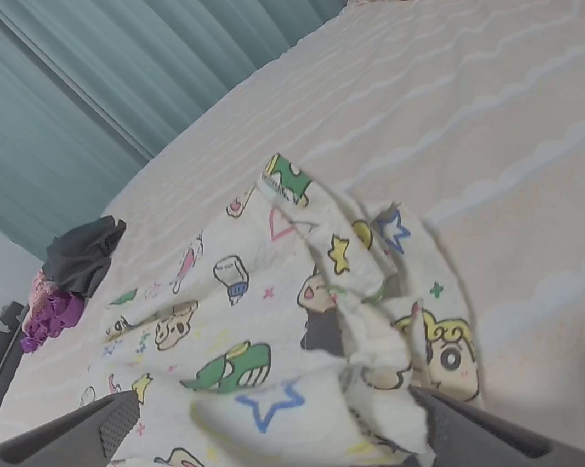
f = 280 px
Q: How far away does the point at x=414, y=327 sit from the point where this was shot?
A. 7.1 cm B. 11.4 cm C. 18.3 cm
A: B.
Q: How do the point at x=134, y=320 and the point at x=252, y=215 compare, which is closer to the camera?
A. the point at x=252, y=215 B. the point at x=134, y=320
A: A.
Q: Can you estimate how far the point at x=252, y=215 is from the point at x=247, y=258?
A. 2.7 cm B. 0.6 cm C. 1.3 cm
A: A.
